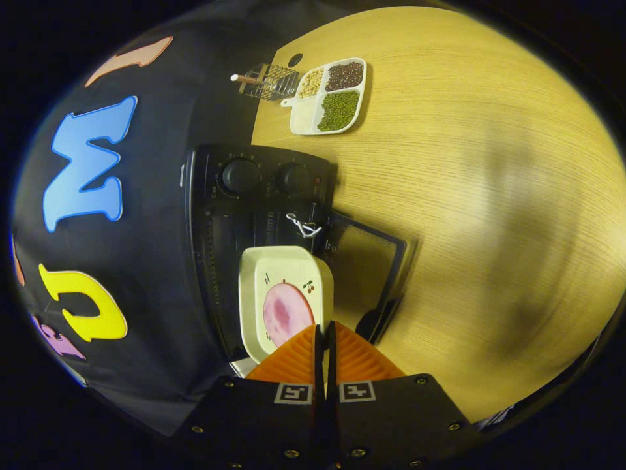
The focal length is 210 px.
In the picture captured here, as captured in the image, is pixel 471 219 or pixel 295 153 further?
pixel 295 153

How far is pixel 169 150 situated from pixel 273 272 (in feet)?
1.37

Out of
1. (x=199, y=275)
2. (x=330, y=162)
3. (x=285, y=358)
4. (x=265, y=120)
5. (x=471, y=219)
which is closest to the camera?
(x=285, y=358)

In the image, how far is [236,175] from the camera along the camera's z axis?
0.594ft

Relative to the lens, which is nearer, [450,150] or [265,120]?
[450,150]

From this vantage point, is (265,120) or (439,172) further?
(265,120)

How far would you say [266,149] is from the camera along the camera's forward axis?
8.02 inches

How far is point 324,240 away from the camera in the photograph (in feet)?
0.91

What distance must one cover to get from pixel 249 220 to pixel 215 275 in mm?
81

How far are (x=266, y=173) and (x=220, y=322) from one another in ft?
0.74

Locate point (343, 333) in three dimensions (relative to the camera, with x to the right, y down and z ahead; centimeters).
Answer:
(1.9, 7.1, 11.7)

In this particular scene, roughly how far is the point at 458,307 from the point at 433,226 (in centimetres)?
10.2

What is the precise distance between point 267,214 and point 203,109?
0.40 m

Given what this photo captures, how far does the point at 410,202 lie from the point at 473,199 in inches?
2.77

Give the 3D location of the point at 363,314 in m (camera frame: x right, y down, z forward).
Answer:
(0.069, 0.123, 0.261)

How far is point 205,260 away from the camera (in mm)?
203

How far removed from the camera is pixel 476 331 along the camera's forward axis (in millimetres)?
148

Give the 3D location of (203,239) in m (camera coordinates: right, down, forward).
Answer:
(-0.112, 0.004, 0.193)

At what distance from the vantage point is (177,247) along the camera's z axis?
1.462ft

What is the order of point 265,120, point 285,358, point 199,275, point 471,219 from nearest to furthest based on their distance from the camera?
point 285,358 → point 471,219 → point 199,275 → point 265,120

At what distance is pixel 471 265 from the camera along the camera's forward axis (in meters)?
0.16

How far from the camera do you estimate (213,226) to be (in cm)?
19.6

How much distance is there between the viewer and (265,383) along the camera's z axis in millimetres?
63
